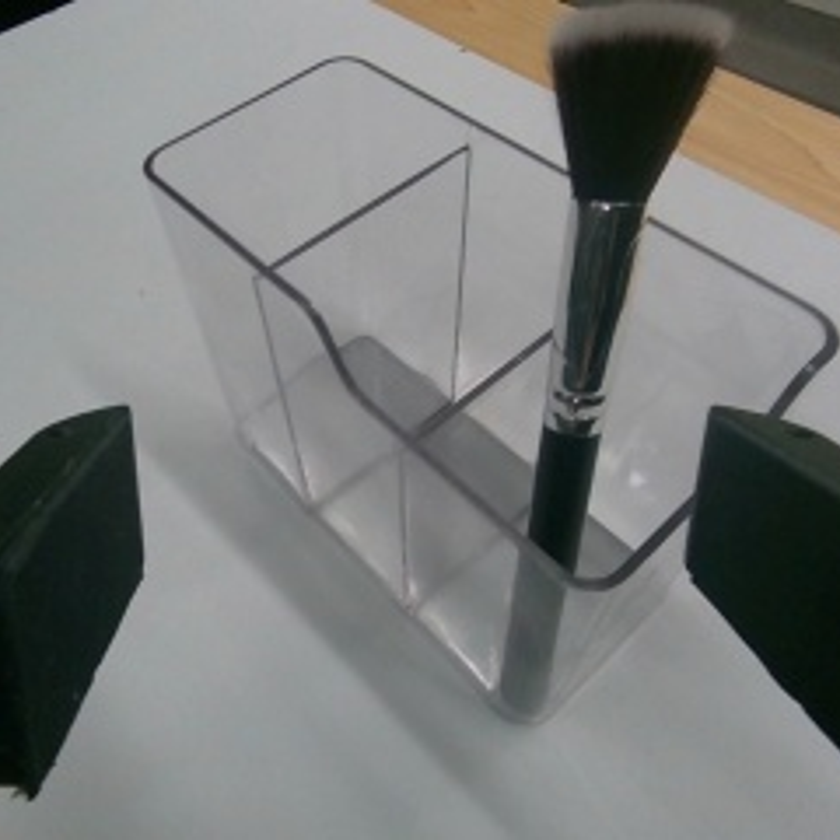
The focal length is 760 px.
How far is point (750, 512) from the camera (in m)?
0.088
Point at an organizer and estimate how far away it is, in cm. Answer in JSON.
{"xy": [365, 218], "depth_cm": 15.8}
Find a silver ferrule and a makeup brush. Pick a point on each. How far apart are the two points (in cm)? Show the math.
Silver ferrule: at (600, 222), depth ~ 13.2 cm
Makeup brush: at (631, 50), depth ~ 11.6 cm
Offset in the image plane ~ 2.2 cm
Depth offset = 13.2 - 11.6 = 1.6 cm
Straight-line distance = sqrt(offset in the image plane**2 + depth offset**2) = sqrt(2.2**2 + 1.6**2) = 2.7 cm
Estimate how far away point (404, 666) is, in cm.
19.7
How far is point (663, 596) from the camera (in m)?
0.190
